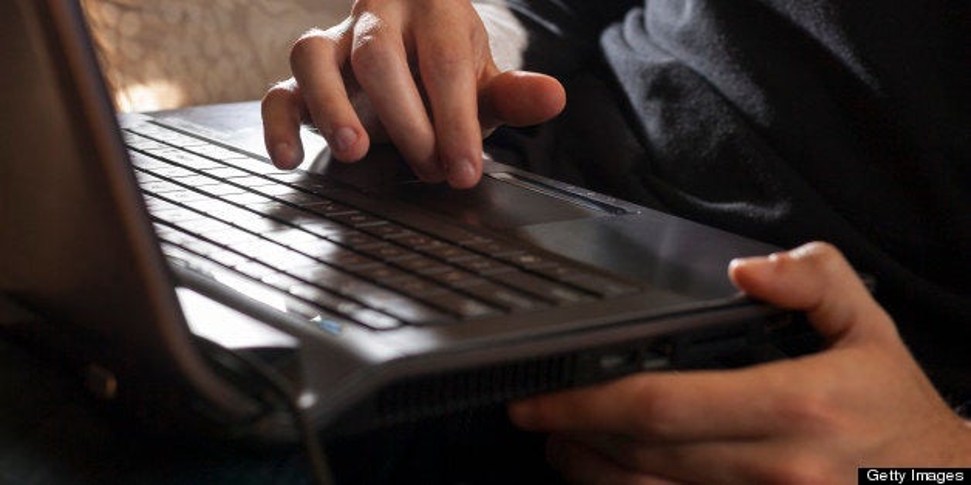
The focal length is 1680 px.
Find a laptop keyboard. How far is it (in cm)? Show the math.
Position in the image: (337, 244)
Opposite edges: (143, 189), (634, 291)
Size in the image = sqrt((634 - 143)^2 + (291 - 189)^2) = 501 px
True size: about 23.6 cm
Distance from the camera = focal length * true size / size in the image = 1680 * 23.6 / 501 = 79.1 cm
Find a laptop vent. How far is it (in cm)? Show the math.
Position in the image: (472, 388)
Opposite edges: (376, 410), (574, 368)
Size in the image = sqrt((574 - 376)^2 + (410 - 368)^2) = 202 px
True size: about 8.0 cm
Distance from the camera = focal length * true size / size in the image = 1680 * 8.0 / 202 = 66.5 cm
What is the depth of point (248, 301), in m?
0.717
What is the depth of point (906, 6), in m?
1.017
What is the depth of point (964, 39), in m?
1.007
